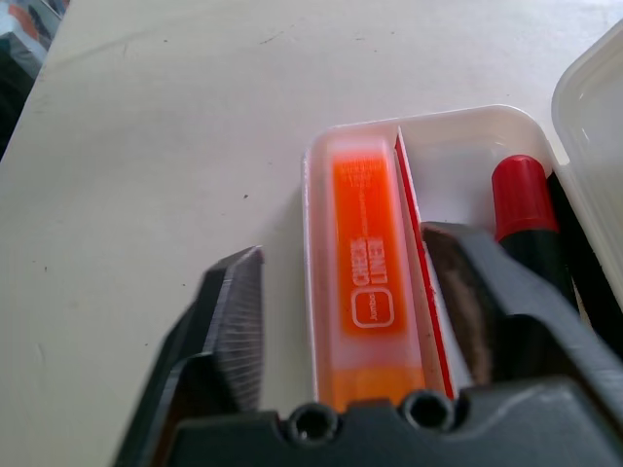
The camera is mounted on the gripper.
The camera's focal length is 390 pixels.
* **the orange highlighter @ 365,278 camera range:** 0.117 m
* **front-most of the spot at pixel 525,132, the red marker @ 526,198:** the red marker @ 526,198
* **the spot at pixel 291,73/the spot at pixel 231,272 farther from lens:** the spot at pixel 291,73
